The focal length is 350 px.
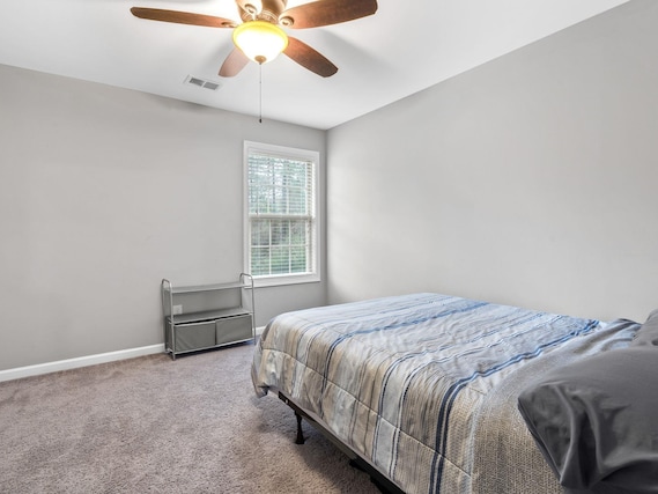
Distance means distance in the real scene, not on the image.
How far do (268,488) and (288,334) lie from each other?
0.74m

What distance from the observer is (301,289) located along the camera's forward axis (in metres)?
4.44

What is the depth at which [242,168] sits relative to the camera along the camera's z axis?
3.93 m

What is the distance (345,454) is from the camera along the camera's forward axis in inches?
68.7

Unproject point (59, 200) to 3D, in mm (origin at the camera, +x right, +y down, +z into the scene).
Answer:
(-2341, -401, 3010)

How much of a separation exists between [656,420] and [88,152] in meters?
3.91

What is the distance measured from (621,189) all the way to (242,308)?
347cm

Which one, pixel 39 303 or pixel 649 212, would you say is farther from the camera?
pixel 39 303

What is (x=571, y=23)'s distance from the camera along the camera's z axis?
230 centimetres

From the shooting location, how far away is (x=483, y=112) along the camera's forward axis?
285 cm

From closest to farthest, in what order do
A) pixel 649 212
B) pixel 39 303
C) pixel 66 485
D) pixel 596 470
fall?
pixel 596 470 < pixel 66 485 < pixel 649 212 < pixel 39 303

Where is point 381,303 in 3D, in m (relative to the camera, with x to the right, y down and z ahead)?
(0.38, 0.42, 2.56)

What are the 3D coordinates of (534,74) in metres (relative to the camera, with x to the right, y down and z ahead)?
(1.48, -1.24, 2.52)

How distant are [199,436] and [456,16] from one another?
9.91ft

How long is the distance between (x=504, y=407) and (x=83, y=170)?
11.8 ft

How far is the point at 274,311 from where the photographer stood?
423 centimetres

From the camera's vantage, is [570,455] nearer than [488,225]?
Yes

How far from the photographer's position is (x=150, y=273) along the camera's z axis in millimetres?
3431

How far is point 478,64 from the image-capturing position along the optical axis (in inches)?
112

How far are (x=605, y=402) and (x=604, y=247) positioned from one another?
182 cm

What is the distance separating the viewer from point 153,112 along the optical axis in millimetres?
3402

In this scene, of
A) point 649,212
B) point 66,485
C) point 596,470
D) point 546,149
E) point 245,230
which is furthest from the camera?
point 245,230
